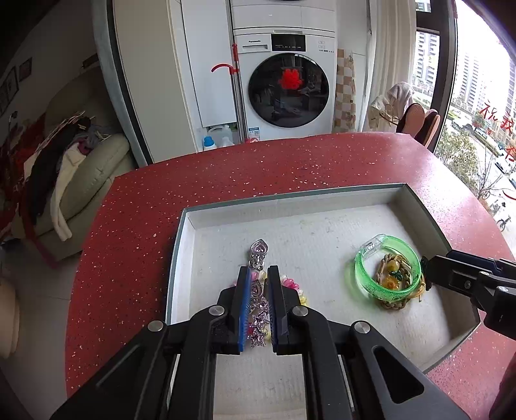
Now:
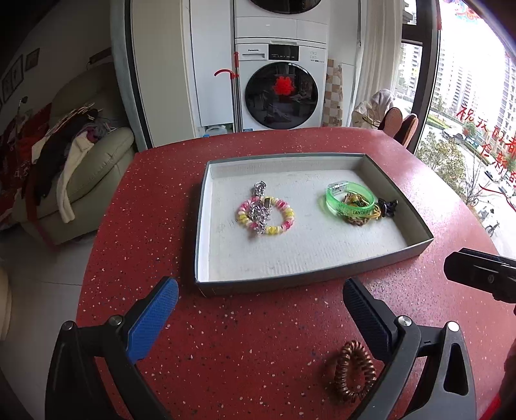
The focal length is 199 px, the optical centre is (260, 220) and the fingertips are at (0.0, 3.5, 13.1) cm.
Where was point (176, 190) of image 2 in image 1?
[150, 244]
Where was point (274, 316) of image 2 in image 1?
out of view
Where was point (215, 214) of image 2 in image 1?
[195, 297]
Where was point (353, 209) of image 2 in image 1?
[393, 294]
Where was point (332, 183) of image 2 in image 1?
[365, 241]
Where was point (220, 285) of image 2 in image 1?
out of view
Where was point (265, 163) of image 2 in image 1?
[266, 206]
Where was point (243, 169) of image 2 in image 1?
[236, 215]
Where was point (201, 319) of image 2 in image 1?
out of view
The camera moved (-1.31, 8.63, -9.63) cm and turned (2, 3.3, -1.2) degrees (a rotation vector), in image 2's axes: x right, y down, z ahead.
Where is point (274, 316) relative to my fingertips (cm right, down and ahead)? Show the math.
Same point in image 1: out of view, so can't triangulate
Depth ≈ 17.4 cm
Right of the camera ≈ 1.4 cm
Down from the camera ≈ 9.0 cm
From the fingertips = (right, down, depth) − fingertips = (1.4, 9.0, 17.4) − (0.0, 3.5, 13.1) = (1.4, 5.5, 4.3) cm
If I closed now, would that point be between the fingertips? no
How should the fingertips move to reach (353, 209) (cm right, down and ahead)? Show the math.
Same point in image 1: (393, 294)
Lens distortion: too large to triangulate
Depth ≈ 23.7 cm
Right of the camera ≈ 12.1 cm
Down from the camera ≈ -1.4 cm
From the fingertips = (right, down, depth) − fingertips = (12.1, -1.4, 23.7) − (0.0, 3.5, 13.1) = (12.1, -4.9, 10.6) cm
If I closed now, would that point be between the fingertips? no
